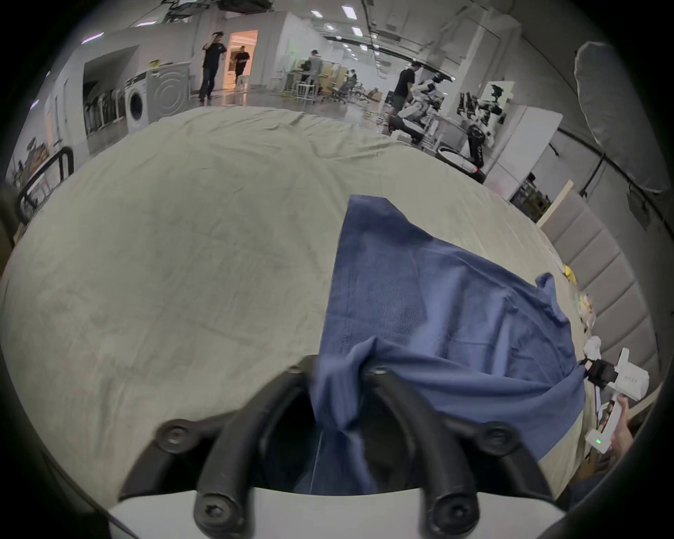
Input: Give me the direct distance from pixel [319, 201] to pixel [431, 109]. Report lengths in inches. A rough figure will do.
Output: roughly 156 inches
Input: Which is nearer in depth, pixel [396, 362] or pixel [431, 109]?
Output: Pixel [396, 362] is the nearer one.
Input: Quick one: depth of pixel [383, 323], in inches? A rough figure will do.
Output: Looks like 6 inches.
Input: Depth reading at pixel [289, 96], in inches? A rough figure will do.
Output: 143 inches.
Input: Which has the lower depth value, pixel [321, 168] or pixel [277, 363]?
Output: Pixel [277, 363] is in front.
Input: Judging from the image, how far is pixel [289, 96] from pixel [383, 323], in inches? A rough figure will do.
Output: About 225 inches.
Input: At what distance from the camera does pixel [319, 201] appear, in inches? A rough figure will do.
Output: The camera is 9 inches from pixel [319, 201].
